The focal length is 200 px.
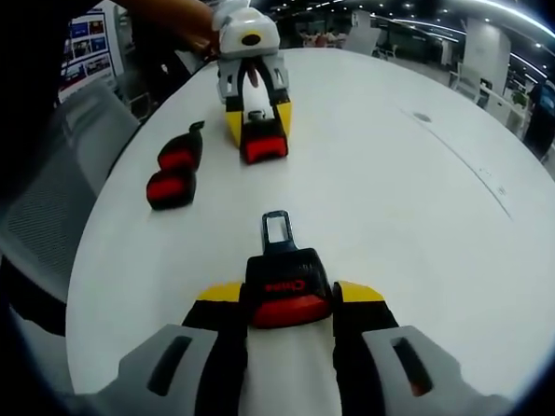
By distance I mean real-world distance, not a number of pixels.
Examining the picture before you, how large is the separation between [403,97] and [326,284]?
0.450 m

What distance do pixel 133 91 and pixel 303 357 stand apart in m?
2.303

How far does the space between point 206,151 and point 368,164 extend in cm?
21.2

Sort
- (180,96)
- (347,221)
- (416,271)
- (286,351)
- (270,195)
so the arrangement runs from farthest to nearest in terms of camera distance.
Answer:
(180,96), (270,195), (347,221), (416,271), (286,351)

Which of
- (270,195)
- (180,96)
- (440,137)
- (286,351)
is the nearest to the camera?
(286,351)

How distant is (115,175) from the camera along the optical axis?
0.827 feet

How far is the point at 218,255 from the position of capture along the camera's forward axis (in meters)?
0.150

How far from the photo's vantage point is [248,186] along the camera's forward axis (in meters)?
0.200

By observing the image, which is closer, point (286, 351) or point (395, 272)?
point (286, 351)

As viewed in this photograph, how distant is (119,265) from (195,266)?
92mm

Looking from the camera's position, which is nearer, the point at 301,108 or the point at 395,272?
the point at 395,272

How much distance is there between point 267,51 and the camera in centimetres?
19.2

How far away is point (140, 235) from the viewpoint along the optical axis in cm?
16.7

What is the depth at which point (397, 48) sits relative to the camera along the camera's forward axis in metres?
2.582

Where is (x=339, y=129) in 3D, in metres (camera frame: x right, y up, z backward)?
(0.088, 0.112, -0.255)

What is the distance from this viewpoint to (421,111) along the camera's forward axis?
11.12 inches

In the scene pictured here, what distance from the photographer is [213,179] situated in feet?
0.696

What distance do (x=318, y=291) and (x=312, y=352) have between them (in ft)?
0.145

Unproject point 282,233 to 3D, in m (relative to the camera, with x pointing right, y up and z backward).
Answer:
(0.004, -0.020, -0.153)

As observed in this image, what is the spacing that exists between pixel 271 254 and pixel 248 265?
0.017 metres

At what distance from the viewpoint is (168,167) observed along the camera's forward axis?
0.648 ft

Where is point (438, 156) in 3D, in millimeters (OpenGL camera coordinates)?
(234, 72, -207)

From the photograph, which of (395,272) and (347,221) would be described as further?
(347,221)
